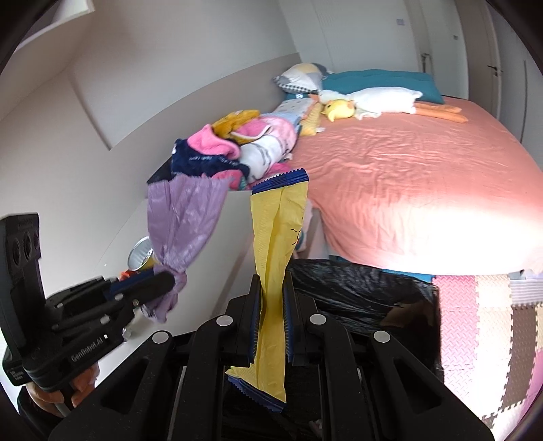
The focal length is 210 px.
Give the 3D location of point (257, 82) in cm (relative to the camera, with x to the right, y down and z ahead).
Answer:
(-10.6, -101.4, 119.3)

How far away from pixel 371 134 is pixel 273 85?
946 mm

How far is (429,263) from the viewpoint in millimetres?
716

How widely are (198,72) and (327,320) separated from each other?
109.1cm

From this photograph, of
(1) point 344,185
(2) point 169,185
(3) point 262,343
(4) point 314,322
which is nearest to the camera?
(4) point 314,322

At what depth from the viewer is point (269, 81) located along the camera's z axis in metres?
1.342

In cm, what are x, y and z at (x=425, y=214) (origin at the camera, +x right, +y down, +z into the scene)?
(55.6, -5.1, 60.4)

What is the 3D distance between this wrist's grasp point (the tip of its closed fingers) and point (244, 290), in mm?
224

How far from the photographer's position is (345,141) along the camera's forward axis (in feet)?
3.175

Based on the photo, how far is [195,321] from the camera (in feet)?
0.863

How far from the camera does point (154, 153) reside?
2.089 ft

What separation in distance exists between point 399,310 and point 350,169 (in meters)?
0.636

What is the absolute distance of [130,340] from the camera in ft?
0.867

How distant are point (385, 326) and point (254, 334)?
0.469m

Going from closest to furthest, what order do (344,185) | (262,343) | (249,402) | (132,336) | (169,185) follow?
(262,343) < (169,185) < (132,336) < (249,402) < (344,185)

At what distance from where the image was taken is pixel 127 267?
1.317 feet

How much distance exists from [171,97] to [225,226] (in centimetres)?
67.2

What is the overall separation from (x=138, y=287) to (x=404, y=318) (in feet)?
1.522

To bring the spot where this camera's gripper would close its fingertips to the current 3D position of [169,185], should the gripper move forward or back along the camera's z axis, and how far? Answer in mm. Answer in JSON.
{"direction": "forward", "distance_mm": 65}

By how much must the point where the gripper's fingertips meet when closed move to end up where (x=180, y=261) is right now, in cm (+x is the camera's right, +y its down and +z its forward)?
(-7.7, -0.9, 3.0)

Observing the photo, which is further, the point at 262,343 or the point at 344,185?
the point at 344,185

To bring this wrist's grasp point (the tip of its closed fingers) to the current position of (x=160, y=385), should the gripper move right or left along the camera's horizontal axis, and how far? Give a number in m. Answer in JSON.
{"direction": "left", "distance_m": 0.036}

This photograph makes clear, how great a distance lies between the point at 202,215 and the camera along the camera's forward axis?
0.566 feet

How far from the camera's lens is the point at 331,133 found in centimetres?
106.3

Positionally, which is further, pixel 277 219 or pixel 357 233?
pixel 357 233

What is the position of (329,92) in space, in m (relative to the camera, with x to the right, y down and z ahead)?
(0.421, -1.007, 1.263)

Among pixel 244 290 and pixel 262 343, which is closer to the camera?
pixel 262 343
